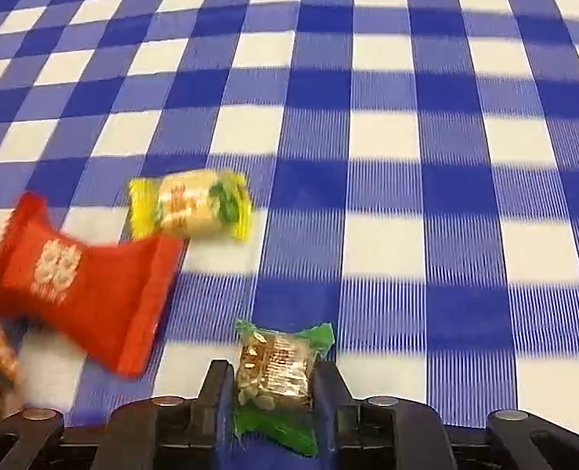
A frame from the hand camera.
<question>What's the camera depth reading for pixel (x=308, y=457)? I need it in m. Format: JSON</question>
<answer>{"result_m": 0.158}</answer>
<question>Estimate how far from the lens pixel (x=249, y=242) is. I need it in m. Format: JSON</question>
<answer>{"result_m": 0.207}</answer>
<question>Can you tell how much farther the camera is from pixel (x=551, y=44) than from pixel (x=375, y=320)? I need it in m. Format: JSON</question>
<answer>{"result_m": 0.076}</answer>
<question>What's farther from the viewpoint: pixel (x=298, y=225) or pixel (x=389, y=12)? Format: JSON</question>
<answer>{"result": "pixel (x=389, y=12)"}</answer>
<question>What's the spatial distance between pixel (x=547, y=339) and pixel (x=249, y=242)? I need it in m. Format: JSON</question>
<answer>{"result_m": 0.107}</answer>
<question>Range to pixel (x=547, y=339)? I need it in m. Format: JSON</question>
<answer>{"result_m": 0.174}</answer>
